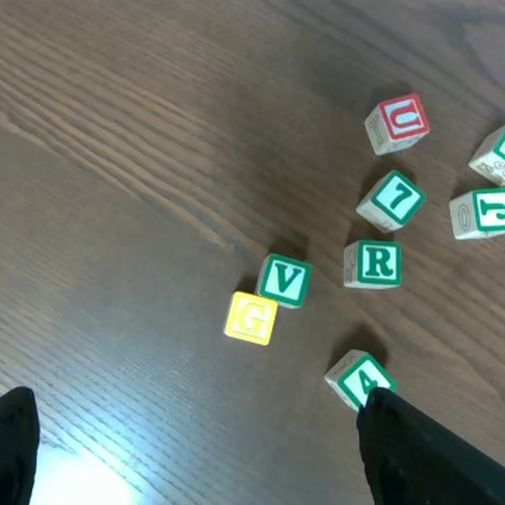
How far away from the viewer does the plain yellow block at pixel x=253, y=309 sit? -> Roughly 30.4 centimeters from the viewpoint.
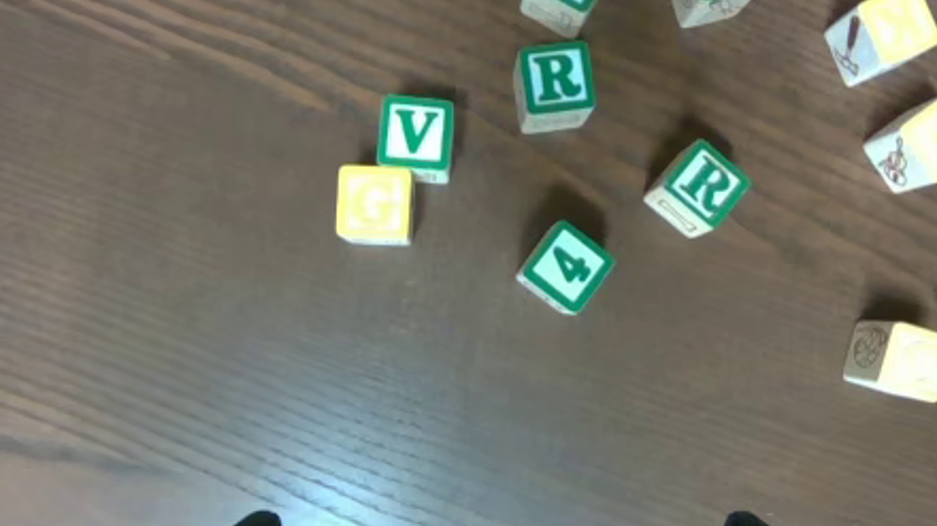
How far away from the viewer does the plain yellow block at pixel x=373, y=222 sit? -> Roughly 29.1 centimeters from the viewpoint.
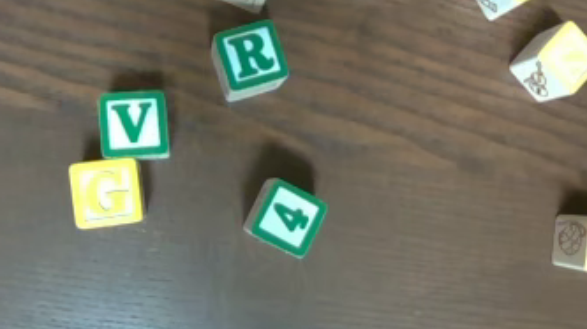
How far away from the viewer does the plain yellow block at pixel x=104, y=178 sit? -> Roughly 26.4 centimeters from the viewpoint.
